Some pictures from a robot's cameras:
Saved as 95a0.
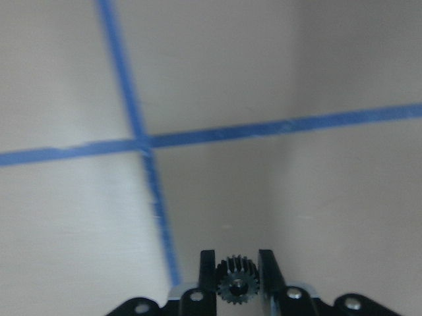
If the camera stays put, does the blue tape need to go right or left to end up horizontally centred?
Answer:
left
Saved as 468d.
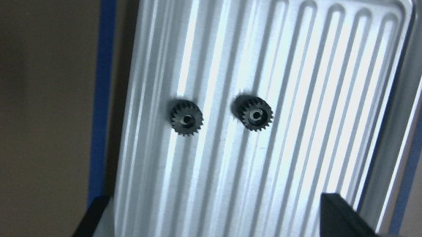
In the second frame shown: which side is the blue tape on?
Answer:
right
